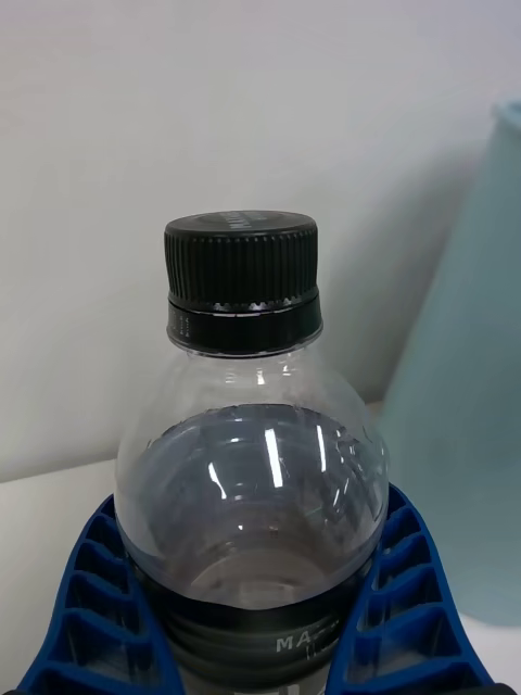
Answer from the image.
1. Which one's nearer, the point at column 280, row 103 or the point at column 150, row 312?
the point at column 280, row 103
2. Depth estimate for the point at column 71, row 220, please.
approximately 0.187 m
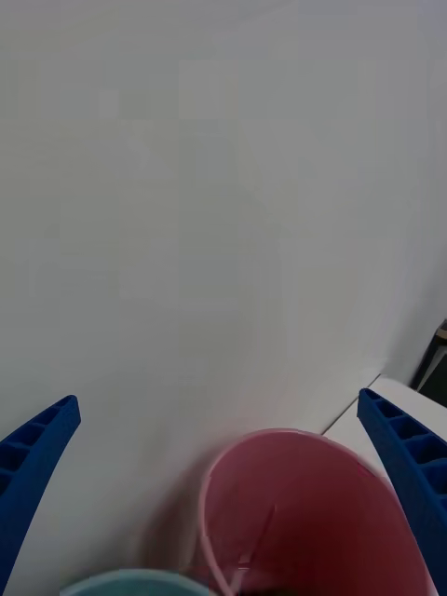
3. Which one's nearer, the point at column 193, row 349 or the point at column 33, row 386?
the point at column 33, row 386
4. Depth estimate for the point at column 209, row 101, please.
approximately 0.167 m
